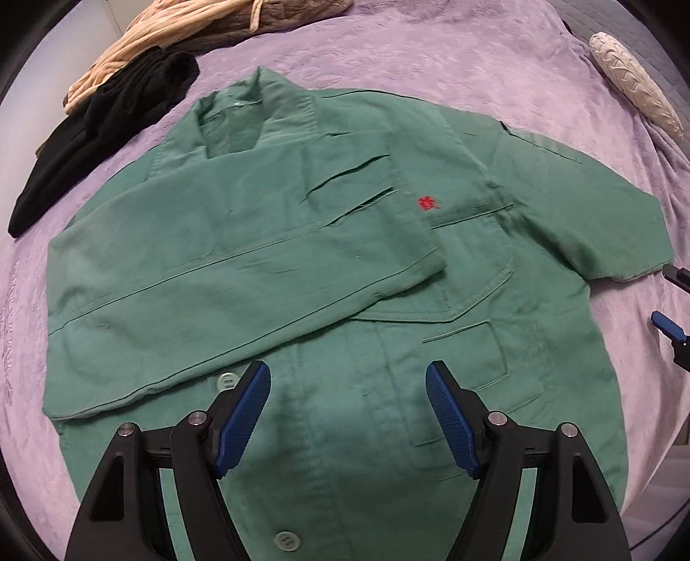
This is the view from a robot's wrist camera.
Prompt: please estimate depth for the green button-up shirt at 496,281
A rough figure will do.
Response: 169mm

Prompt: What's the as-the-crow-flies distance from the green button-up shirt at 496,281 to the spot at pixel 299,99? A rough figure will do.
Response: 237mm

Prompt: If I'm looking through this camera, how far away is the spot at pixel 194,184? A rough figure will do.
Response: 188mm

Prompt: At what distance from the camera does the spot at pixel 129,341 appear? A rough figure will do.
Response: 148mm

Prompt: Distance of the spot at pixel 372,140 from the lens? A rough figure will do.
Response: 189mm

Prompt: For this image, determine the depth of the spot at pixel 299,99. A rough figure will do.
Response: 204mm

